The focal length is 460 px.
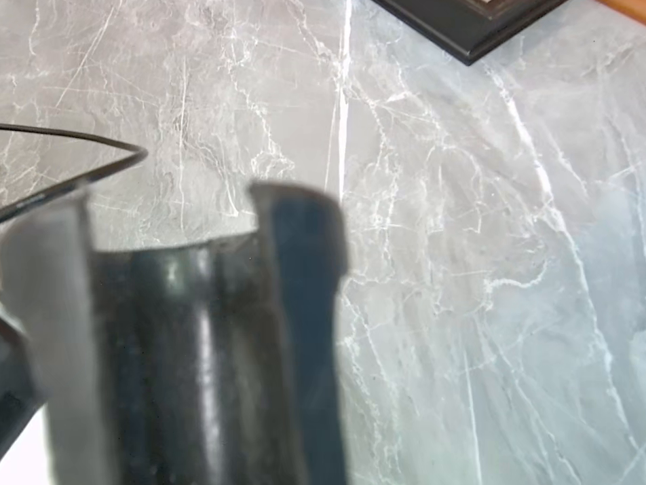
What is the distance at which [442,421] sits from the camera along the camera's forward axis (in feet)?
0.843

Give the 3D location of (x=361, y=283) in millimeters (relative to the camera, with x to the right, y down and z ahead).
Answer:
(19, 22, 285)

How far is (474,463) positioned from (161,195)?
22.1cm

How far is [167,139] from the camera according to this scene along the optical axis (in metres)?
0.312

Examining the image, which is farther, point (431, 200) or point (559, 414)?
point (431, 200)

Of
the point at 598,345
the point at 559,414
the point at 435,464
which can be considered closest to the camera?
the point at 435,464

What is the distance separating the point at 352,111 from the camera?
0.350 metres

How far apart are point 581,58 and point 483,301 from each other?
0.734 feet

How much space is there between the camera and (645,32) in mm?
432

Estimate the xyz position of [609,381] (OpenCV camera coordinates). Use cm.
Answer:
(13.9, 6.5, 28.4)

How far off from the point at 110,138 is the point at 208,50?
0.112 meters

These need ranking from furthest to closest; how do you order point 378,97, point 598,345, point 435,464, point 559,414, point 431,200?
point 378,97
point 431,200
point 598,345
point 559,414
point 435,464

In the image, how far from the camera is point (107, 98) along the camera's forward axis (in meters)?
0.322

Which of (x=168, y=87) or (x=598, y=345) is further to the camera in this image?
(x=168, y=87)

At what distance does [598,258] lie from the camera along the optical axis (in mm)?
320

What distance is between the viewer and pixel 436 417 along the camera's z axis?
257 millimetres

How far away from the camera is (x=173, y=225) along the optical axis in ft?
0.922

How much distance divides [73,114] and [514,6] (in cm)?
33.4

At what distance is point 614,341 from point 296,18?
0.301 m

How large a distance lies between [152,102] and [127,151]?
48 millimetres

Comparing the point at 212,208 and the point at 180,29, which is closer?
the point at 212,208

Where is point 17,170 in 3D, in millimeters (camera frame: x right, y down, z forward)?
(-215, -47, 279)

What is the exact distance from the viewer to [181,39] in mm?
362
